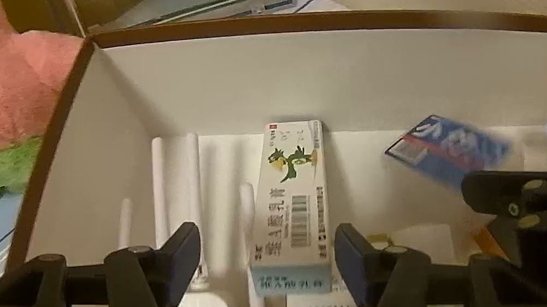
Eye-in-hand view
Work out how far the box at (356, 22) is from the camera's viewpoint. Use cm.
approximately 21 centimeters
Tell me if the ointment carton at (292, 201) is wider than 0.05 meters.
nope
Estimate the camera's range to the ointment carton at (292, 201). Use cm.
approximately 21 centimeters
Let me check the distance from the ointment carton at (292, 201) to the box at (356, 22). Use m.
approximately 0.10 meters
